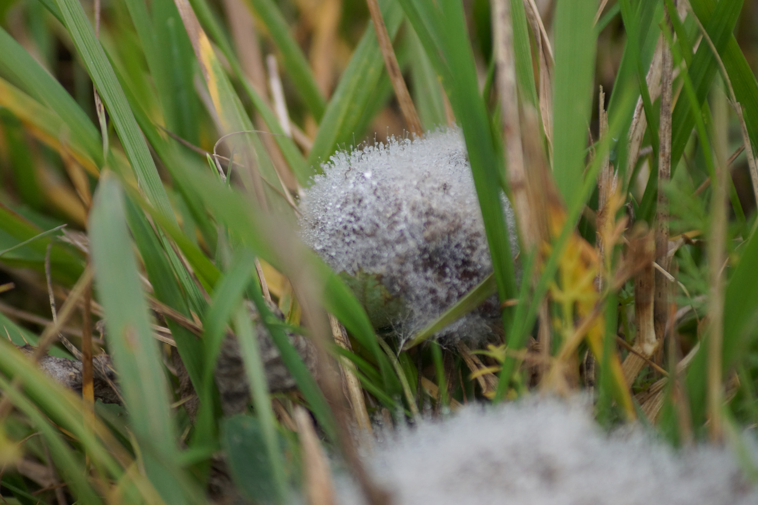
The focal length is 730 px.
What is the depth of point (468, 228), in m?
0.124
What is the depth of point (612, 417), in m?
0.104
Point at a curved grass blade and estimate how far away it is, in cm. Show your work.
Location: (456, 310)
Edge pixels: (403, 349), (495, 282)
Span in pixels = sqrt((495 - 403)**2 + (349 - 282)**2) = 114 px
True span ~ 1.9 cm
Depth = focal length * true span / span in pixels = 730 * 1.9 / 114 = 12.2 cm
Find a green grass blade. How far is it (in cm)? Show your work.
Location: (558, 247)
Edge pixels: (494, 400), (631, 88)
Span in pixels = sqrt((631 - 494)**2 + (400 - 88)**2) = 341 px
True span ~ 4.7 cm
Depth = focal length * true span / span in pixels = 730 * 4.7 / 341 = 10.1 cm
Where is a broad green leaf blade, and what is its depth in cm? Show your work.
Location: (132, 339)
Edge pixels: (101, 177), (169, 501)
Span in pixels = sqrt((169 - 101)**2 + (501 - 177)**2) = 331 px
True span ~ 4.1 cm
Depth = focal length * true span / span in pixels = 730 * 4.1 / 331 = 9.0 cm
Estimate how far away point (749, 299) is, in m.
0.095
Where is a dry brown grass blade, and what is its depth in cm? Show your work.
Location: (718, 271)
Edge pixels: (711, 438), (721, 96)
Span in pixels = sqrt((721 - 711)**2 + (438 - 96)**2) = 342 px
True span ~ 4.4 cm
Depth = focal length * true span / span in pixels = 730 * 4.4 / 342 = 9.4 cm
